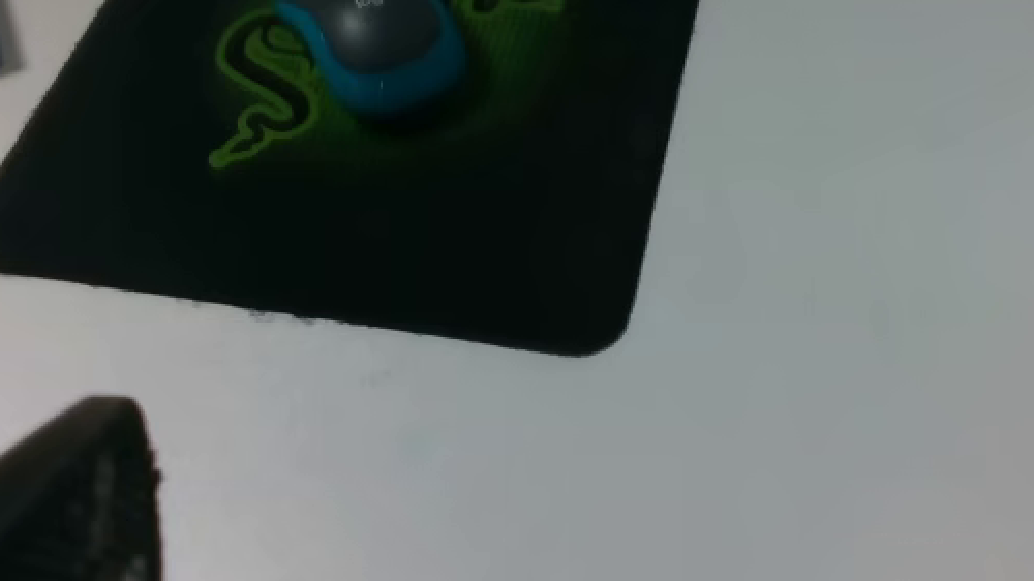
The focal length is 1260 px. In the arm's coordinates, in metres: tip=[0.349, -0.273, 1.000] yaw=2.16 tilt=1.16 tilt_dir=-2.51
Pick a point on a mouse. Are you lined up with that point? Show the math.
Mouse: at (373, 34)
Going straight down, the gripper lands: below the image
Error right in the image ≈ -0.090 m
Error up in the image ≈ 0.294 m
Image right, in the arm's axes = (cos(yaw), sin(yaw)) = (cos(2.16), sin(2.16)) = (-0.556, 0.831)
Image up, in the arm's axes = (-sin(yaw), cos(yaw)) = (-0.831, -0.556)
Move = error right × image right + error up × image up = -0.090 × (-0.556, 0.831) + 0.294 × (-0.831, -0.556) = (-0.194, -0.238) m
New position = tip + move = (0.349, -0.273) + (-0.194, -0.238) = (0.155, -0.511) m
Distance to move = √((-0.194)² + (-0.238)²) = 0.307 m
Lined up (within 0.02 m)? 0.307 ≥ 0.02, so no
